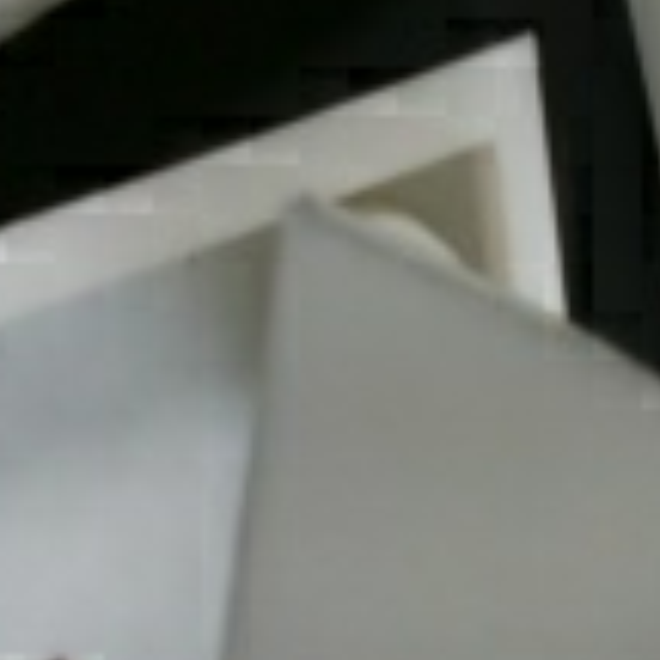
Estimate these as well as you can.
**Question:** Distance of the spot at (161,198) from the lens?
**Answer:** 144 millimetres

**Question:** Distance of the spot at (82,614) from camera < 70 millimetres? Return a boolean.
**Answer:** false

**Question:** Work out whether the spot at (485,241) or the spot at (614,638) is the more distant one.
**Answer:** the spot at (485,241)

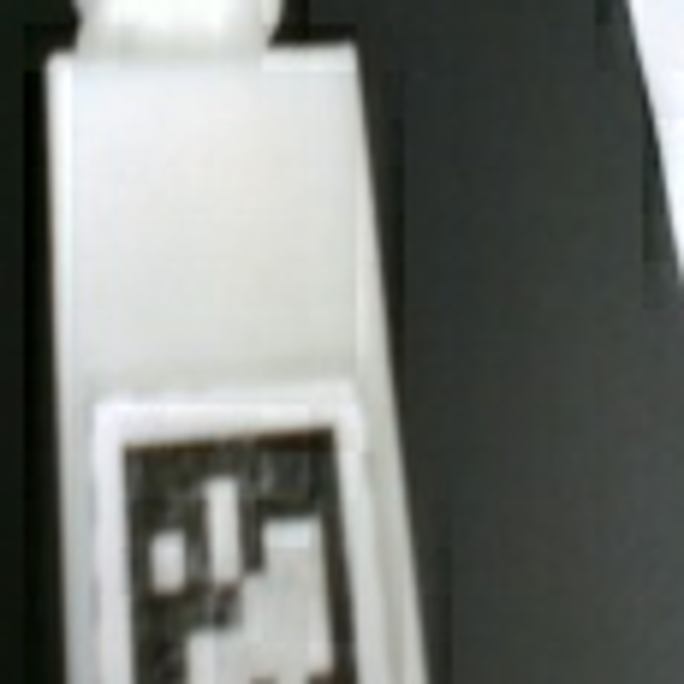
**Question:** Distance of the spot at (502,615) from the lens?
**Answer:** 120 millimetres

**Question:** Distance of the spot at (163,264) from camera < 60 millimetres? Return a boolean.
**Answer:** false

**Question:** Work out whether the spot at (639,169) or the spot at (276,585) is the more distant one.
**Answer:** the spot at (639,169)

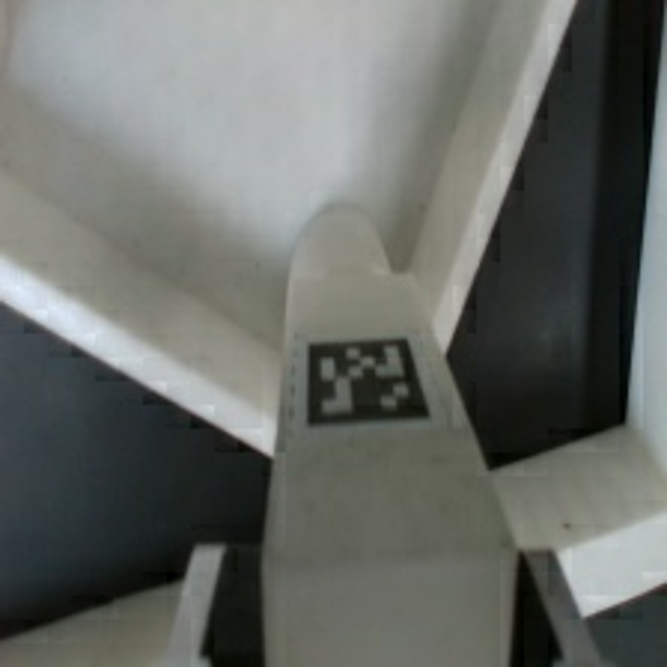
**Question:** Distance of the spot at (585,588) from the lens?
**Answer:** 164 millimetres

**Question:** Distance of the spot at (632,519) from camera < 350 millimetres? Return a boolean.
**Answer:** true

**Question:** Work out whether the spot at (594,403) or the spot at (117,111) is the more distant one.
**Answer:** the spot at (594,403)

